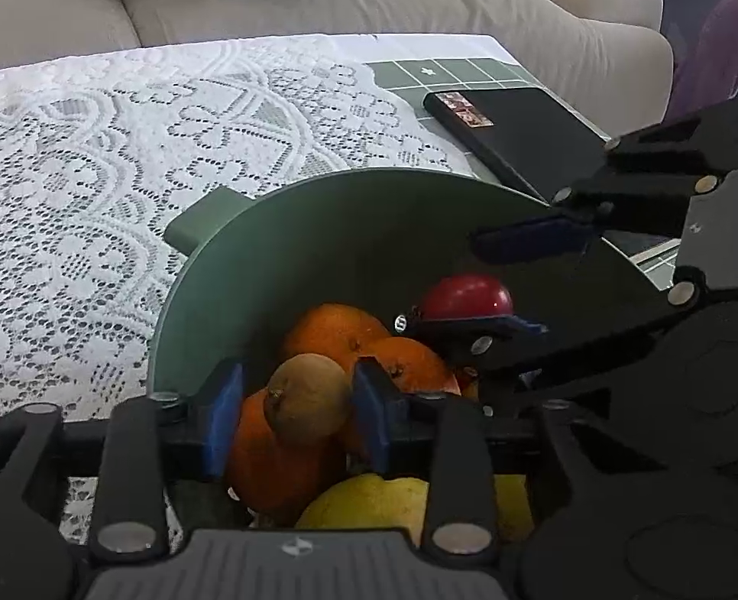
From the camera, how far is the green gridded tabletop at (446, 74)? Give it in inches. Approximately 19.9 inches.
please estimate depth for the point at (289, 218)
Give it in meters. Approximately 0.203 meters.
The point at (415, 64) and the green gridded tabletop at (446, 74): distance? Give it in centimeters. Approximately 3.0 centimeters.
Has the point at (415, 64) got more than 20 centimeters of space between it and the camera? Yep.
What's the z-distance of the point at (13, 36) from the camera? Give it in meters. Approximately 0.406 meters.
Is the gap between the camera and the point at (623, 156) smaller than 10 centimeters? Nope.
